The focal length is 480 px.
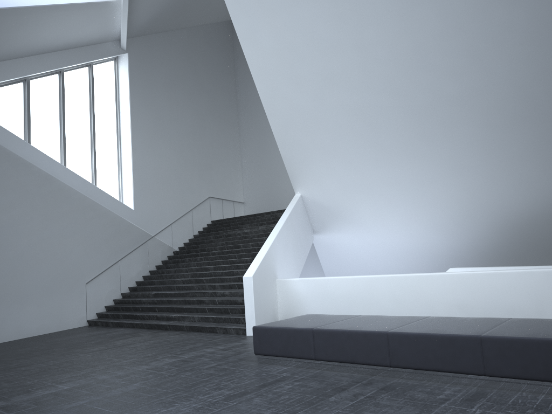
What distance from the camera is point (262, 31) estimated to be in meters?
11.2

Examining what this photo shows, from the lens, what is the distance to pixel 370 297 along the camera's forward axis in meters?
10.4

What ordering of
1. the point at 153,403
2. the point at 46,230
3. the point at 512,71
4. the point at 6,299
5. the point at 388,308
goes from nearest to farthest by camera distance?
the point at 153,403 < the point at 512,71 < the point at 388,308 < the point at 6,299 < the point at 46,230

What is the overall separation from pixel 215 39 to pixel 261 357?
20.1 metres

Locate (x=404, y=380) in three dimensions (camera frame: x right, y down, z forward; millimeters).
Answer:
(1570, 2117, 5839)

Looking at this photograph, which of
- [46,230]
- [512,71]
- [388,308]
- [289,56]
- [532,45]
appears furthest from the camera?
[46,230]

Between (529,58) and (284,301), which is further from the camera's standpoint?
(284,301)

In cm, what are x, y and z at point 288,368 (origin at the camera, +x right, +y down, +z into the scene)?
(18, 234, 692)

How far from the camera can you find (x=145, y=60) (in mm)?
18646

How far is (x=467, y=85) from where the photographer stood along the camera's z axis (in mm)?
9500

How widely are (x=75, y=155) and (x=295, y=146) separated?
730 cm

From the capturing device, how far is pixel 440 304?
9.42 meters

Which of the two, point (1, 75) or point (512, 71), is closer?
point (512, 71)

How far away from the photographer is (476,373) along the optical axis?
5.33 m

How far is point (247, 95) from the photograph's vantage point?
25142 mm

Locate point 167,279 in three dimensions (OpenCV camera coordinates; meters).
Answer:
(-3.65, 2.45, 16.16)

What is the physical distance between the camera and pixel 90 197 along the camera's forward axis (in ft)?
50.0

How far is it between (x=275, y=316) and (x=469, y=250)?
603 cm

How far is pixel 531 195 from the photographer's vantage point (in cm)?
1088

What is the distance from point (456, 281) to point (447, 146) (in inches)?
133

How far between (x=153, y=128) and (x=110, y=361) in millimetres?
11866

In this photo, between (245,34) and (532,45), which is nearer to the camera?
(532,45)

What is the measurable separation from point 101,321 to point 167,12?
462 inches
